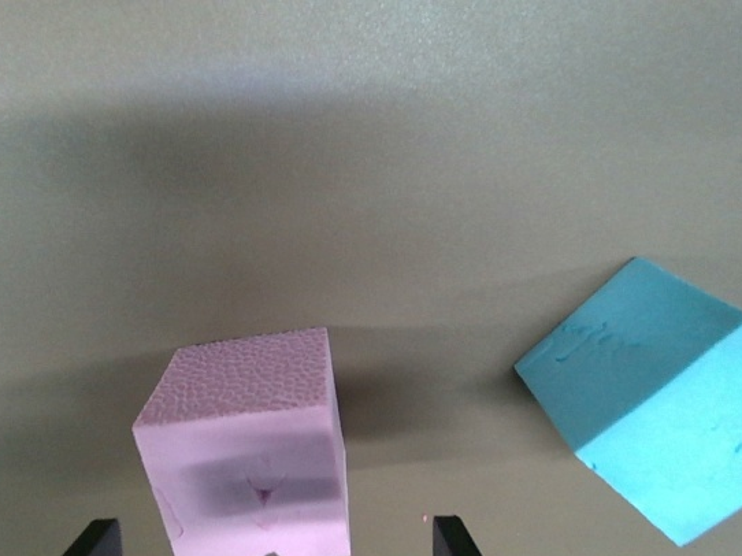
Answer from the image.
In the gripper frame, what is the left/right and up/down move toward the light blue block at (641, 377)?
Right by 0.108 meters, then up by 0.047 meters

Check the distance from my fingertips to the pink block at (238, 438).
Approximately 0.030 meters

